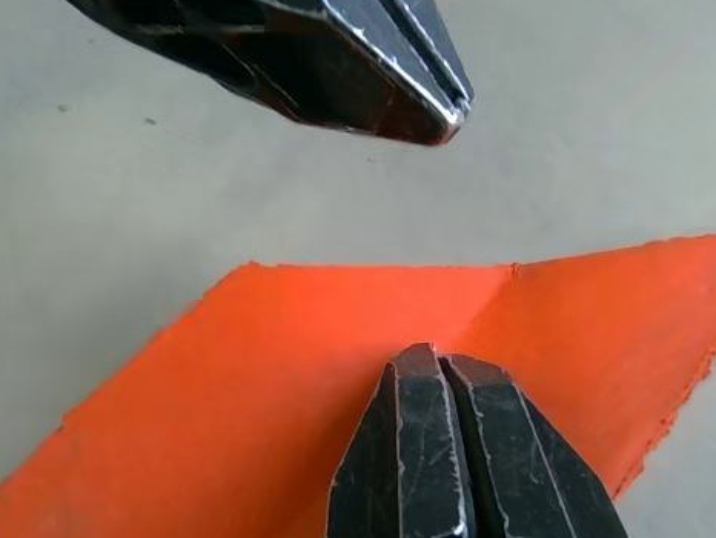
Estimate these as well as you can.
For pixel (275, 475) versus pixel (381, 432), closer to the camera is pixel (381, 432).
distance from pixel (191, 326) to pixel (11, 322) is roughly two inches
When pixel (191, 326) and pixel (589, 159) are compared by camera distance, the farther is pixel (589, 159).
The distance of pixel (275, 475) from pixel (589, 159) is about four inches.
Pixel (578, 145) lies at a distance from pixel (381, 432) of about four inches.
The range from the camera to pixel (578, 145) is five inches.
Measured from the camera, pixel (26, 249) is six inches away.
Measured from the camera, pixel (11, 322) is five inches away.
